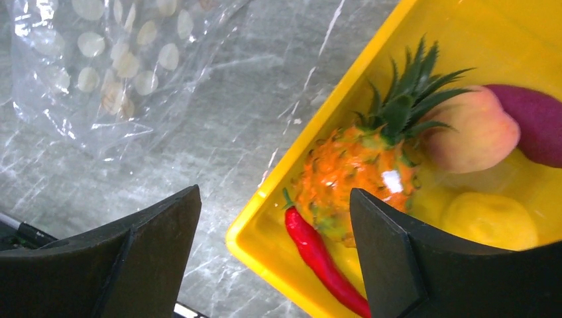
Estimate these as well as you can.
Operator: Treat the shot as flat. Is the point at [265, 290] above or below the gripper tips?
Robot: below
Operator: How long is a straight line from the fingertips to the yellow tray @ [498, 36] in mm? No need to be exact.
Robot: 311
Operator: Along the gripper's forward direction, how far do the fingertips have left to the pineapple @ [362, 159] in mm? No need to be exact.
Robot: 63
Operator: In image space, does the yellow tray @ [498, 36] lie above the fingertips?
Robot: yes
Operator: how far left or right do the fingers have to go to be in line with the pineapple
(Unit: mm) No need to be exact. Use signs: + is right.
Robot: +65
